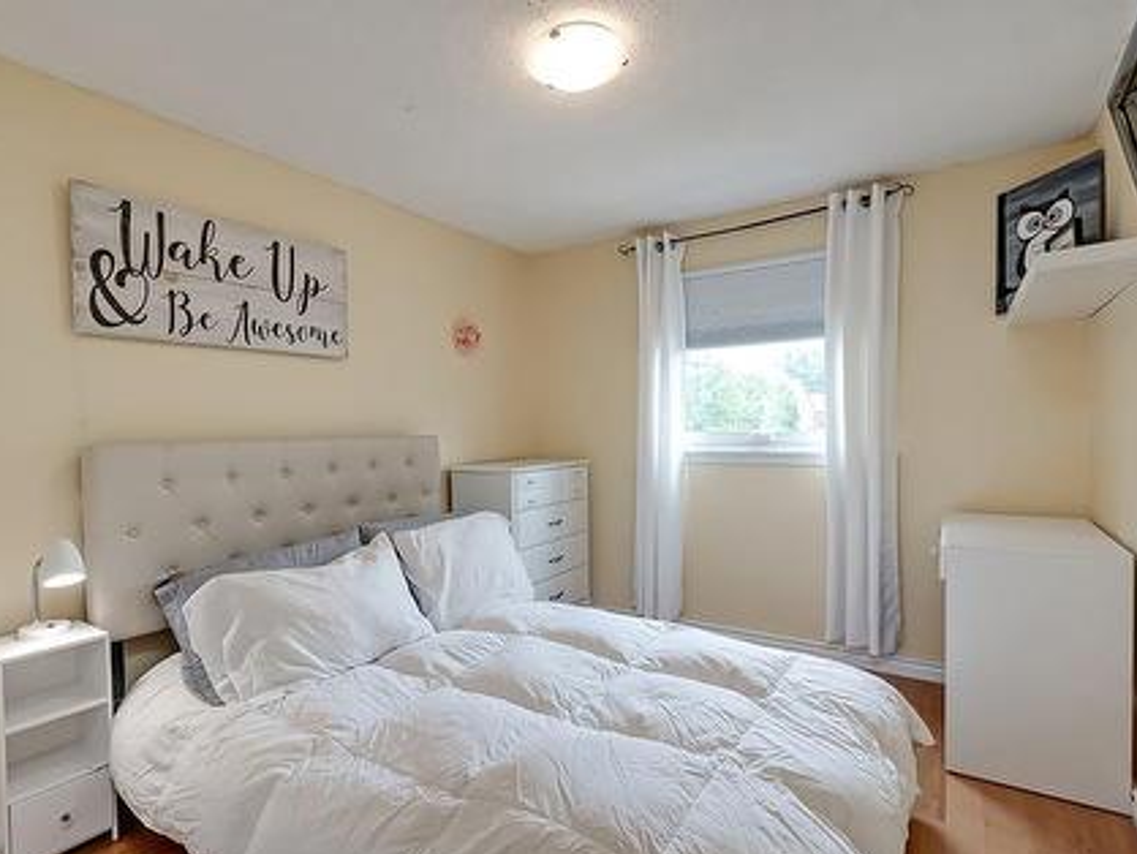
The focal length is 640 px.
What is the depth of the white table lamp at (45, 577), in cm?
182.5
